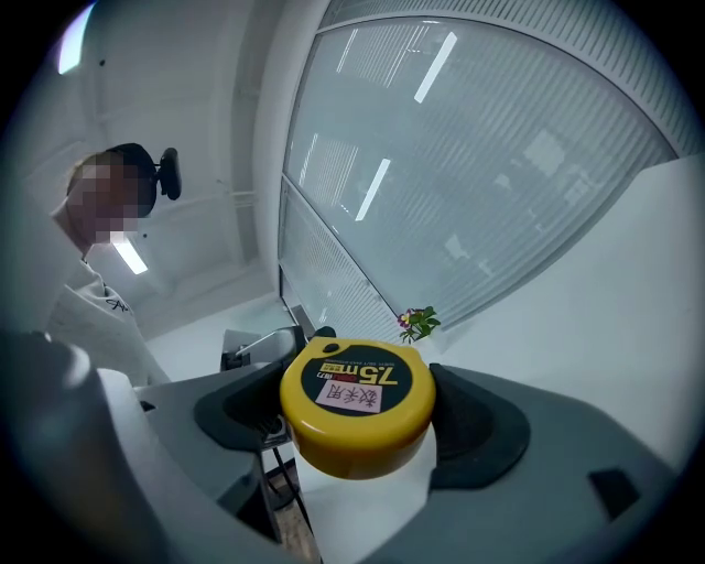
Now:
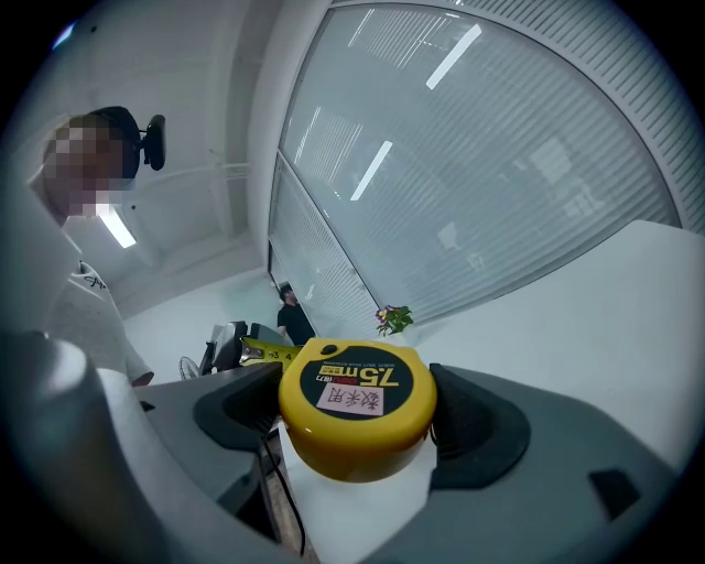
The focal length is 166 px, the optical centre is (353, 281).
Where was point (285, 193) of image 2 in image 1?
[293, 215]
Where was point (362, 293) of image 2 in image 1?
[379, 304]
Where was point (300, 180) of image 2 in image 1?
[306, 200]
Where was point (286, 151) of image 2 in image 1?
[291, 174]
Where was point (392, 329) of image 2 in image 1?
[418, 335]
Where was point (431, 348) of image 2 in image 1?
[464, 350]
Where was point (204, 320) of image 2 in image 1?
[217, 343]
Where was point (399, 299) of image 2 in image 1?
[418, 306]
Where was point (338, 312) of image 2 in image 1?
[354, 330]
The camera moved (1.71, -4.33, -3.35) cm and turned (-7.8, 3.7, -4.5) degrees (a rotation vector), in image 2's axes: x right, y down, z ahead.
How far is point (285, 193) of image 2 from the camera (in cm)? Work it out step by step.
Same point in image 1: (293, 215)
Lens distortion: too large to triangulate
Depth by eye ≈ 120.9 cm
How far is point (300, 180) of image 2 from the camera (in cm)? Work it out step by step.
Same point in image 1: (306, 200)
Lens distortion: too large to triangulate
Depth by eye ≈ 96.4 cm
